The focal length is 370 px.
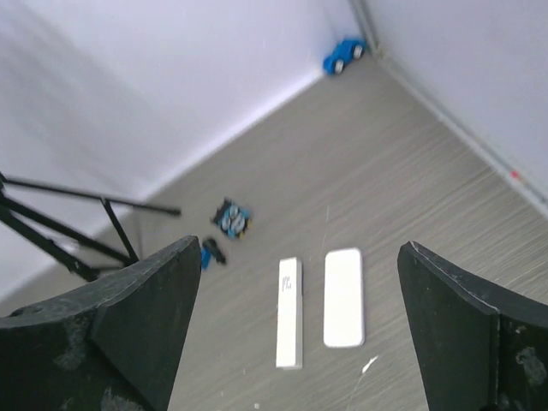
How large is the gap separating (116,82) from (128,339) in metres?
0.718

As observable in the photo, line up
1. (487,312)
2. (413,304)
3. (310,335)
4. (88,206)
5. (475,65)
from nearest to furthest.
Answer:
(487,312)
(413,304)
(475,65)
(310,335)
(88,206)

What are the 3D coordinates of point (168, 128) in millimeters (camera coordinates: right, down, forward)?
(-222, -162, 805)

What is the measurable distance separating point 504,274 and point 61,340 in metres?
0.478

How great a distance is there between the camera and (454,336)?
9.0cm

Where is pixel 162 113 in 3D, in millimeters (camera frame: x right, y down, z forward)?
(-226, -188, 778)

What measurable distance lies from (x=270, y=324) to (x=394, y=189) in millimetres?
278

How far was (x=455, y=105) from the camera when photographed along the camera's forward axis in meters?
0.543

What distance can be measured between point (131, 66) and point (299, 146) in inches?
13.38

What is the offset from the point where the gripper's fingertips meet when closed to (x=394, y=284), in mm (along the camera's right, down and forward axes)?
(152, 89, 336)

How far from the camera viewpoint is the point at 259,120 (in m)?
0.811

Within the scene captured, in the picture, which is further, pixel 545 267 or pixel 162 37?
pixel 162 37

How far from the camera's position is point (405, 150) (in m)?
0.582

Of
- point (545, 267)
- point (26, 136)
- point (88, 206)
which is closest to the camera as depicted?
point (545, 267)

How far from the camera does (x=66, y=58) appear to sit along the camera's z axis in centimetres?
66.1

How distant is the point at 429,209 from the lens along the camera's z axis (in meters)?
0.513

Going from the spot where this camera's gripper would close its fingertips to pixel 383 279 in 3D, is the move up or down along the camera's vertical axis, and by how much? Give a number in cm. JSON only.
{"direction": "down", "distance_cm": 8.4}

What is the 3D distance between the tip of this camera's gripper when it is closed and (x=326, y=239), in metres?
0.434

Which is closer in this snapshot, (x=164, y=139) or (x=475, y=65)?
(x=475, y=65)

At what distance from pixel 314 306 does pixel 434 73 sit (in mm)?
400

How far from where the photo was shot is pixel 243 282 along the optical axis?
0.617m

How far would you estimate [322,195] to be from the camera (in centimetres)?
62.2

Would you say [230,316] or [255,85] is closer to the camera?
[230,316]

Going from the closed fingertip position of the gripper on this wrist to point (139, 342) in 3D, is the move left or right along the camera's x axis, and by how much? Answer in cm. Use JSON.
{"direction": "left", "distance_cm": 4.5}

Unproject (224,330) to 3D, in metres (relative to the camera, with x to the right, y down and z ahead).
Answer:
(-0.076, 0.197, 0.589)

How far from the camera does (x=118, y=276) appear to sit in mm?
104

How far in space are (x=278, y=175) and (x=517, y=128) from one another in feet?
1.308
